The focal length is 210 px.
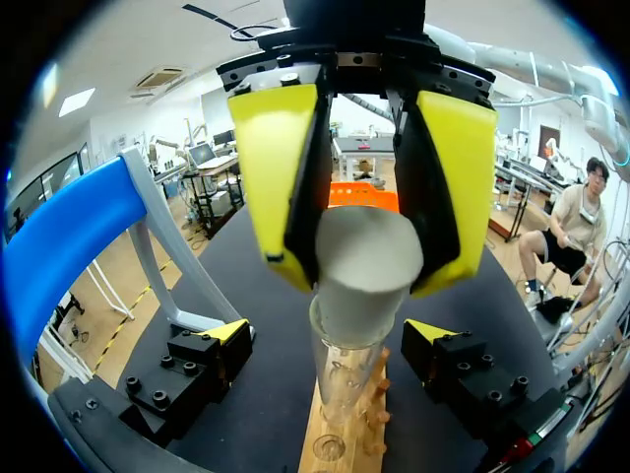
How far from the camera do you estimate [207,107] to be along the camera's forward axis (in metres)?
4.240

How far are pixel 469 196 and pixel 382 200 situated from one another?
1.516ft

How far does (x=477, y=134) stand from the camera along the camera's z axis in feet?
0.209

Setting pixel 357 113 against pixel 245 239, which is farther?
pixel 357 113

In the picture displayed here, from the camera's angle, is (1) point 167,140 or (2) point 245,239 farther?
(1) point 167,140

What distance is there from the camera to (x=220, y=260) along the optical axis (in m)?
0.414

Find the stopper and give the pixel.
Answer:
(361,272)

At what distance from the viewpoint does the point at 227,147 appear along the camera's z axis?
442.7 cm

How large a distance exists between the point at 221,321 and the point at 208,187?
279.5 cm

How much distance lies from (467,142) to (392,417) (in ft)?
0.816

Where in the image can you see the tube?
(347, 385)

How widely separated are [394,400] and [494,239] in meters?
2.294

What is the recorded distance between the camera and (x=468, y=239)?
0.067 meters

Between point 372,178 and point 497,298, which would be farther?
point 372,178

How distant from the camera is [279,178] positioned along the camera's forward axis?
0.069m

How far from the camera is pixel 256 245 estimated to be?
0.452 metres

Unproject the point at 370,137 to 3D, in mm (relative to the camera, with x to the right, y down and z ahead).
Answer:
(619, -1478, 2520)

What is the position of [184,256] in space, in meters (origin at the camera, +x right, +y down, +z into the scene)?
(-0.143, 0.011, 0.178)

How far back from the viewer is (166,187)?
11.938 ft
